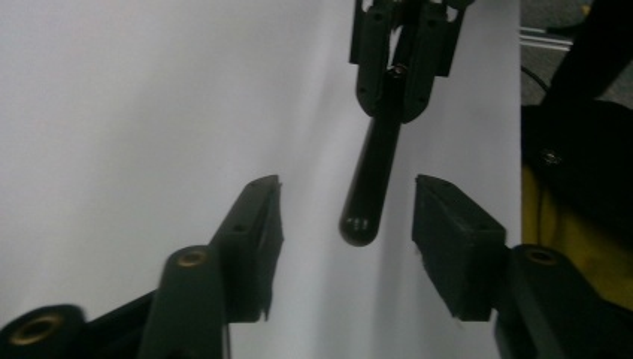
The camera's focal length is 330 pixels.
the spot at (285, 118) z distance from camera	0.22 meters.
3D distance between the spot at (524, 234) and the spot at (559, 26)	1.24 meters.
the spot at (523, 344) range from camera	0.06 meters.
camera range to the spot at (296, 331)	0.17 meters.
